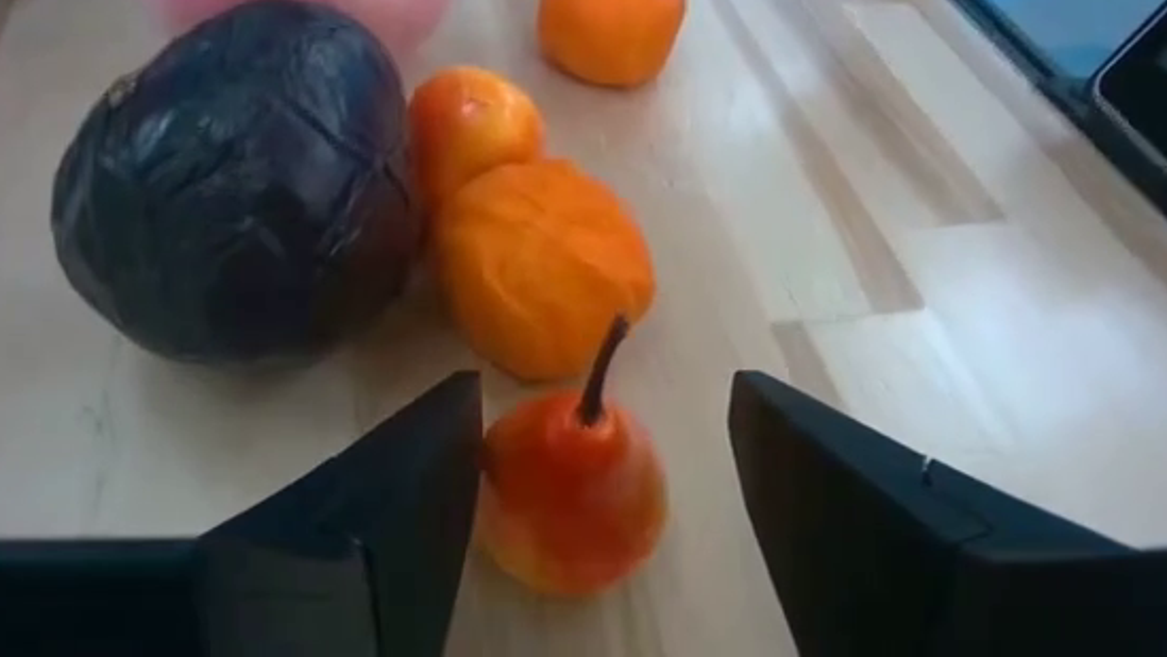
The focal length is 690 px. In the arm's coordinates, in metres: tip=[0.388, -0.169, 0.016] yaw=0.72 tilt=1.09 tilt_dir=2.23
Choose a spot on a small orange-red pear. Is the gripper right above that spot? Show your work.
Small orange-red pear: at (572, 492)
Going straight down, the gripper lands at: (618, 402)
Offset right in the image ≈ -0.008 m
Offset up in the image ≈ -0.015 m
Image right, in the arm's axes = (cos(yaw), sin(yaw)) = (cos(0.72), sin(0.72)) = (0.752, 0.659)
Image up, in the arm's axes = (-sin(yaw), cos(yaw)) = (-0.659, 0.752)
Move = offset right × image right + offset up × image up = -0.008 × (0.752, 0.659) + (-0.015) × (-0.659, 0.752) = (0.004, -0.017) m
New position = tip + move = (0.388, -0.169) + (0.004, -0.017) = (0.392, -0.186) m
Distance to move = √(0.004² + (-0.017)²) = 0.017 m
Lined up (within 0.02 m)? 0.017 < 0.02, so yes
